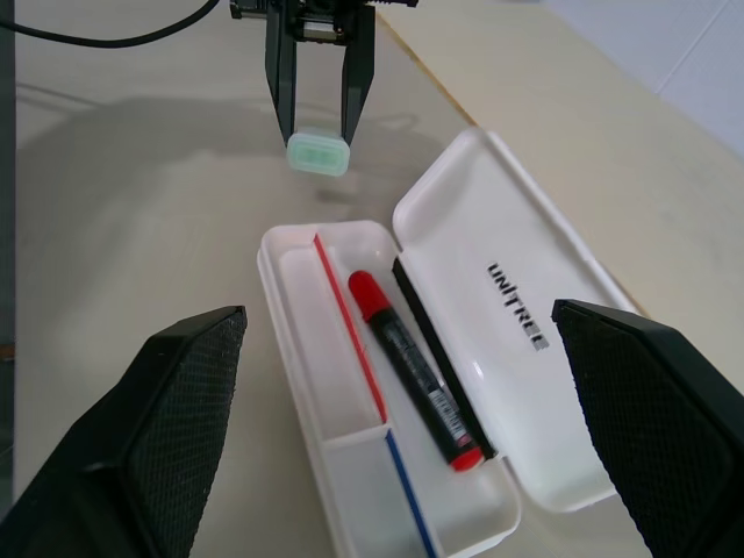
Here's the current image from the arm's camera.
If you had to point to where the logo is, would you point right or left of centre? Answer: right
Is the strip of image to the left of the logo wider than the strip to its right? Answer: yes
